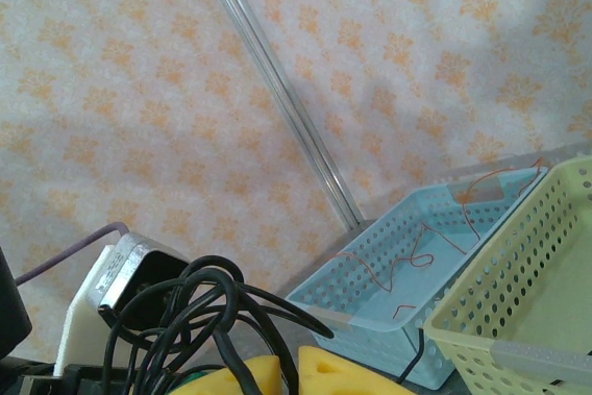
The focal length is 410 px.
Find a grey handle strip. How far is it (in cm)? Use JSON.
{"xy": [568, 367], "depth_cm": 22.4}
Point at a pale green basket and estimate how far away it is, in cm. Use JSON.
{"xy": [533, 302], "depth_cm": 39.3}
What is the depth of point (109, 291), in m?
0.202
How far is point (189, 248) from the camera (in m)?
0.751
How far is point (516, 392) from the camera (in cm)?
29.0
